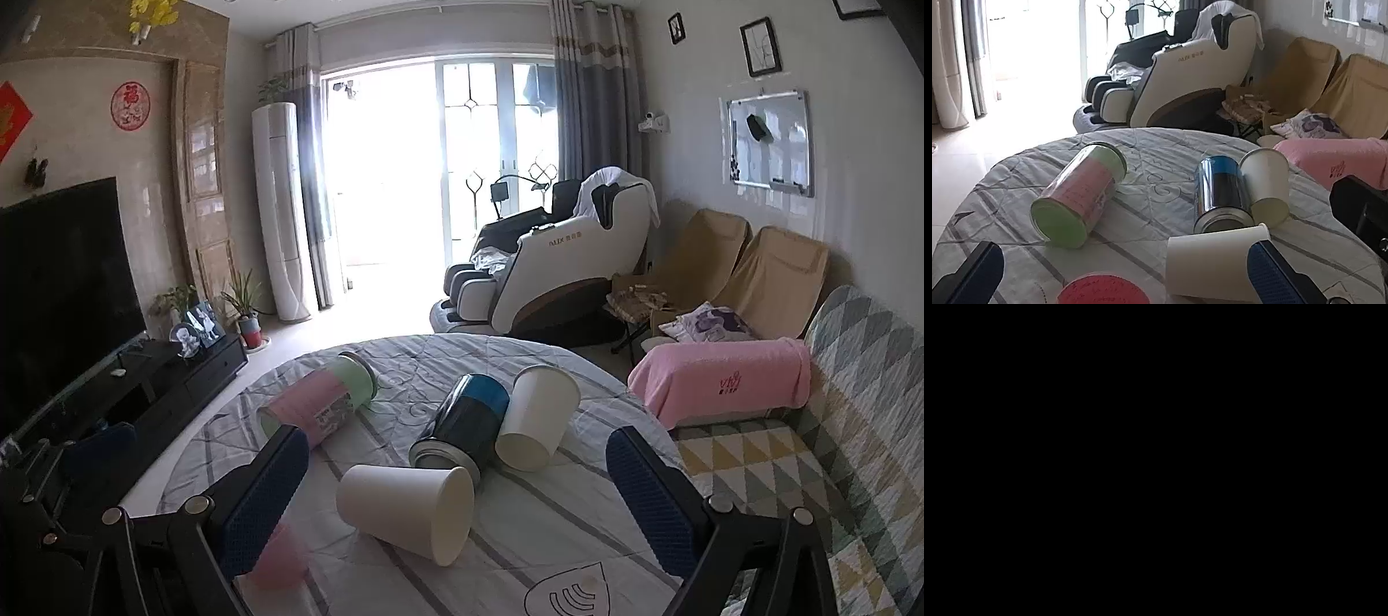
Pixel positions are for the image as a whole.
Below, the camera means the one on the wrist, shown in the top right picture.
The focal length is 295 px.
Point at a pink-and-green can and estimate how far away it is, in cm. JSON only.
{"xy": [1079, 202], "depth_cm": 28.9}
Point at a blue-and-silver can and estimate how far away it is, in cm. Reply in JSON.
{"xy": [1220, 197], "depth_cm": 29.3}
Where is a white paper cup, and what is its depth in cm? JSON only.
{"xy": [1209, 266], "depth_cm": 21.9}
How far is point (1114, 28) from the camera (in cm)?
270.8
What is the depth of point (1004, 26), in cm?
275.8
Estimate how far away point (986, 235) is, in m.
0.307
